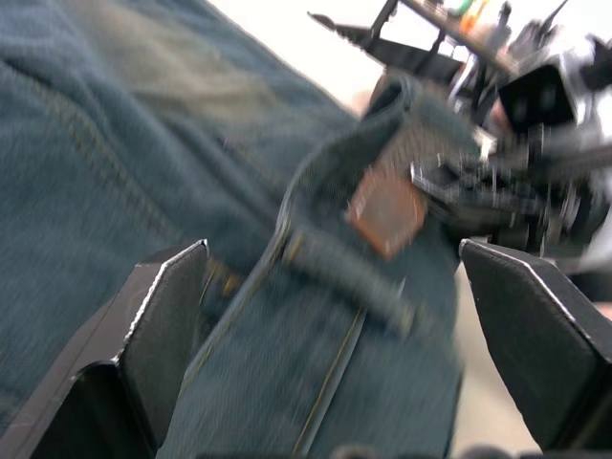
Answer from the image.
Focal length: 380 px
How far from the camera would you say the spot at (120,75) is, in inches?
roughly 8.9 inches
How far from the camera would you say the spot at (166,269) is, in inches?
roughly 3.0 inches
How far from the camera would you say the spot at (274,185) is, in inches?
roughly 8.8 inches
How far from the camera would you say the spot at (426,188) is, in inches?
roughly 6.9 inches
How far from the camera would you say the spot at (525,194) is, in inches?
roughly 7.4 inches
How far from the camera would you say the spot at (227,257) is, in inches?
roughly 6.7 inches
